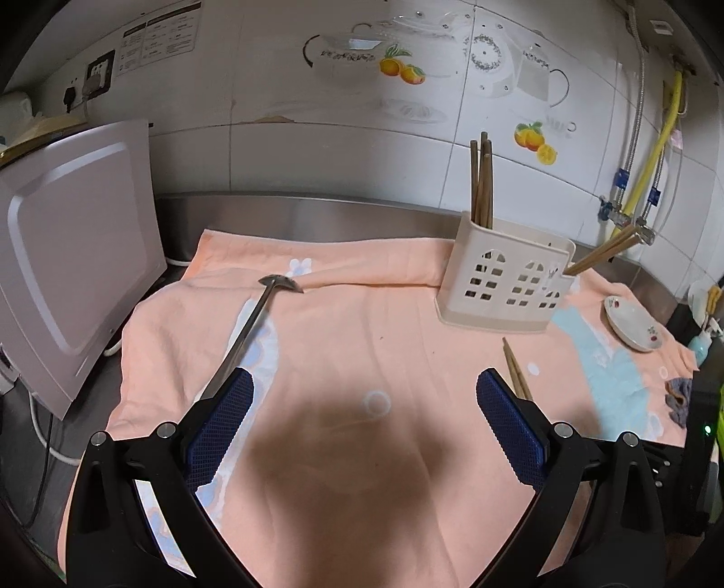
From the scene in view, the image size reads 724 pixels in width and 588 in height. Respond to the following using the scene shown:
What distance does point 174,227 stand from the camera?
1.208 feet

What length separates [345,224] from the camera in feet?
1.292

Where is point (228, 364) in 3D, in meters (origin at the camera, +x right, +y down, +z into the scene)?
(-0.135, 0.071, 0.246)

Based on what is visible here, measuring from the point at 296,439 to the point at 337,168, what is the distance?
0.345 m

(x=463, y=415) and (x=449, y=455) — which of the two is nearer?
(x=449, y=455)

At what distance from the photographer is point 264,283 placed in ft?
1.071

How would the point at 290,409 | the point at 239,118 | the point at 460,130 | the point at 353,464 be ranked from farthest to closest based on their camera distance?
1. the point at 460,130
2. the point at 239,118
3. the point at 290,409
4. the point at 353,464

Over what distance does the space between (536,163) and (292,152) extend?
0.391m

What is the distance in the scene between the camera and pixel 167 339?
0.230m

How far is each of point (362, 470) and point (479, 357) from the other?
0.660ft

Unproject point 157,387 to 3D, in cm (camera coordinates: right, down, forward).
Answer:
(-19.3, 8.9, 19.6)

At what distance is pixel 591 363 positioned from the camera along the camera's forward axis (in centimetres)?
32.2

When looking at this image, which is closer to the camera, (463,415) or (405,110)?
(463,415)

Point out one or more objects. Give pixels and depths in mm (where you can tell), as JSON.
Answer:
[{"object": "peach towel", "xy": [362, 343], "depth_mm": 311}, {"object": "cream utensil holder", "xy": [502, 281], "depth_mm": 318}, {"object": "metal spoon", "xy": [254, 324]}, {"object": "yellow hose", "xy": [656, 149]}, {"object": "small flowered dish", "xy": [636, 324]}, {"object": "white appliance", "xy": [68, 262]}]

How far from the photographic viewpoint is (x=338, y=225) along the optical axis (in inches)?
15.52

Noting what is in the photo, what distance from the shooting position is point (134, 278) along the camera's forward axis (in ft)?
0.898

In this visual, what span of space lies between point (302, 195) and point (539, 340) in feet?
1.349

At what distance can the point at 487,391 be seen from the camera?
0.325ft
